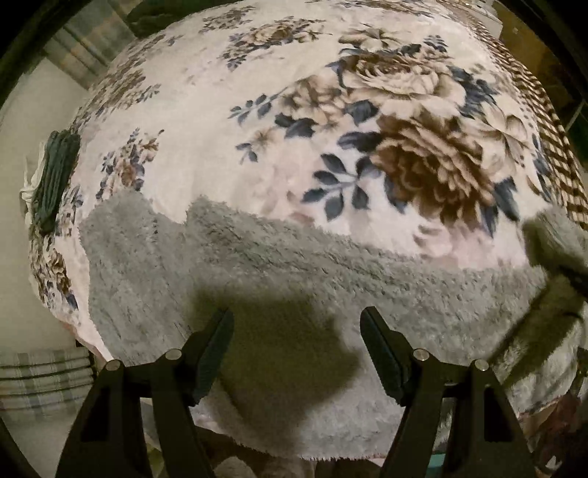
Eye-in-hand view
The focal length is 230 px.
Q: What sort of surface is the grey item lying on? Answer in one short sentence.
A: It is lying on a soft, cream-coloured fabric surface with a brown and dark blue flower print.
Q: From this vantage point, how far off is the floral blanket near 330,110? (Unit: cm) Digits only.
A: 22.9
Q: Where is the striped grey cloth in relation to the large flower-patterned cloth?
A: Next to it, on the left
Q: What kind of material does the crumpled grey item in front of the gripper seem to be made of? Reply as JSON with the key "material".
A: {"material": "soft fabric"}
